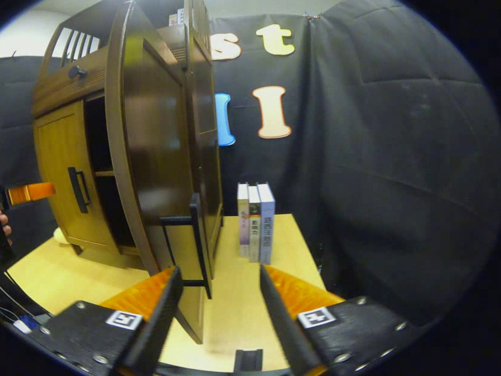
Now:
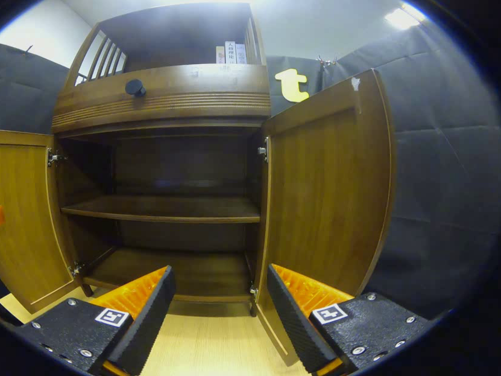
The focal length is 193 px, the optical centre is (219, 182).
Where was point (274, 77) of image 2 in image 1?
[255, 33]
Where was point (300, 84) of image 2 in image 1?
[284, 37]
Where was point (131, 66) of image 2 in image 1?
[101, 45]
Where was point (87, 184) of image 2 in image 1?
hidden
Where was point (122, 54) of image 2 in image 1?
[94, 38]
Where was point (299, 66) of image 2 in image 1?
[282, 21]
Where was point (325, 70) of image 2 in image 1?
[311, 24]
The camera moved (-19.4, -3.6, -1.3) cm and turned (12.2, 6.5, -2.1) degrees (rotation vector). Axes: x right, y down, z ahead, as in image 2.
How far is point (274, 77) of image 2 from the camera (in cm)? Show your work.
Same point in image 1: (255, 33)
Lens distortion: too large to triangulate
Depth ≈ 93.8 cm
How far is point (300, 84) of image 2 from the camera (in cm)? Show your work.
Same point in image 1: (284, 37)
Lens distortion: too large to triangulate
Depth ≈ 93.4 cm
